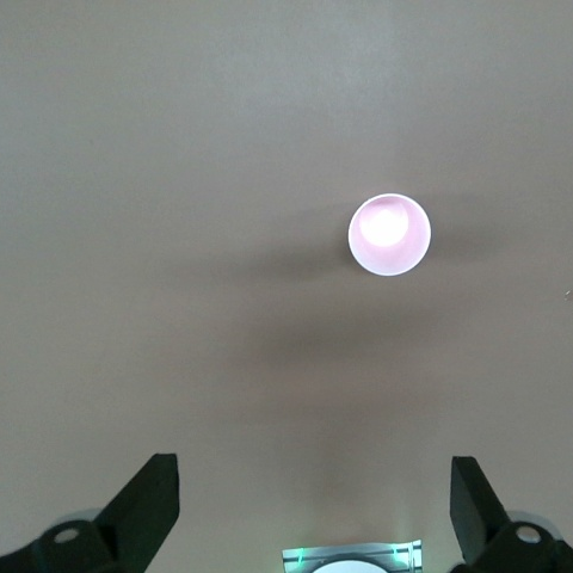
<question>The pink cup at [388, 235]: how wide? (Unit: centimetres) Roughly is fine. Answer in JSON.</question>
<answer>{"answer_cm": 9}</answer>
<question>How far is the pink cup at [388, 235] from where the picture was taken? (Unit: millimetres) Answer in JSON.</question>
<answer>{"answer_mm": 509}</answer>
